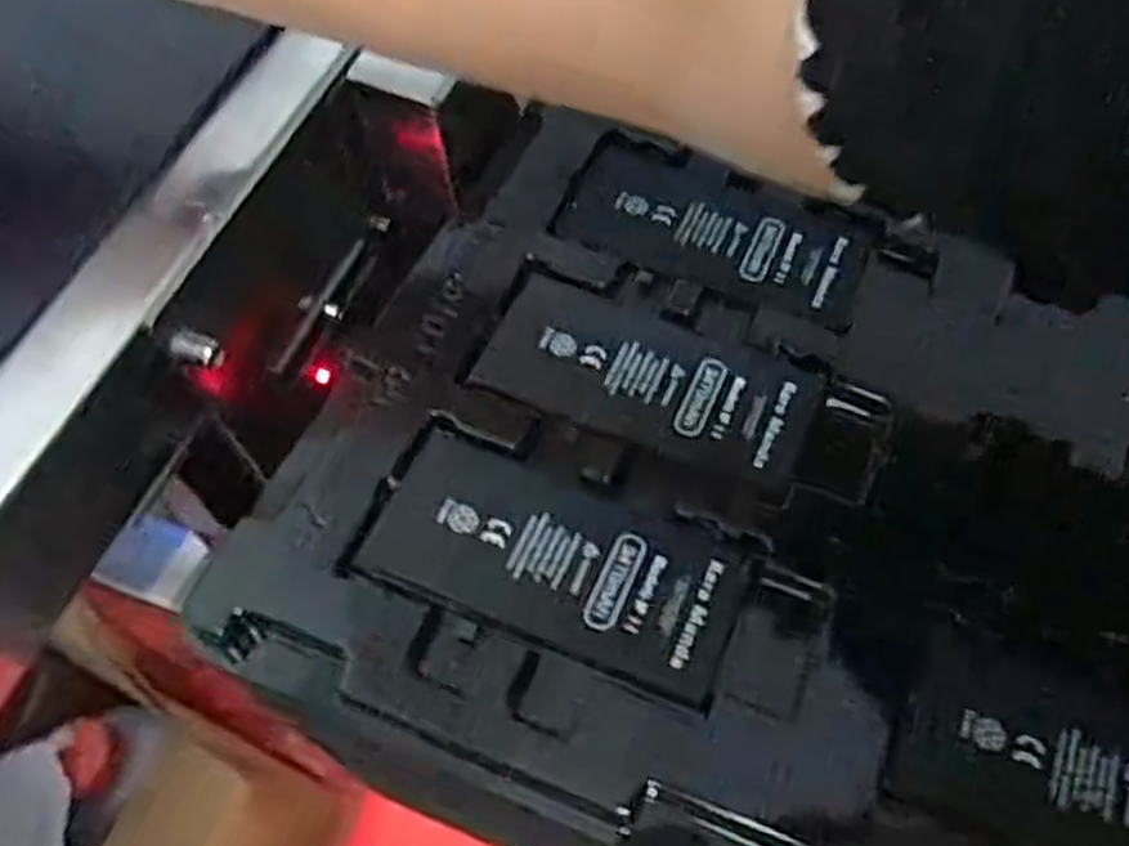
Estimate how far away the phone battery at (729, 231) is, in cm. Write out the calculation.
Endpoints: (575, 181), (860, 281)
Physical size ~ 10.0 cm
Size in the image = sqrt((860 - 575)**2 + (281 - 181)**2) = 302 px
Focal length ~ 1000 px
Distance from the camera = focal length * physical size / size in the image = 1000 * 10.0 / 302 = 33.1 cm
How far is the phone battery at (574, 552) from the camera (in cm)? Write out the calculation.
Endpoints: (393, 491), (733, 631)
Physical size ~ 10.0 cm
Size in the image = sqrt((733 - 393)**2 + (631 - 491)**2) = 368 px
Distance from the camera = focal length * physical size / size in the image = 1000 * 10.0 / 368 = 27.2 cm
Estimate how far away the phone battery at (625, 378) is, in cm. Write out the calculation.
Endpoints: (496, 328), (804, 437)
Physical size ~ 9.9 cm
Size in the image = sqrt((804 - 496)**2 + (437 - 328)**2) = 327 px
Distance from the camera = focal length * physical size / size in the image = 1000 * 9.9 / 327 = 30.3 cm
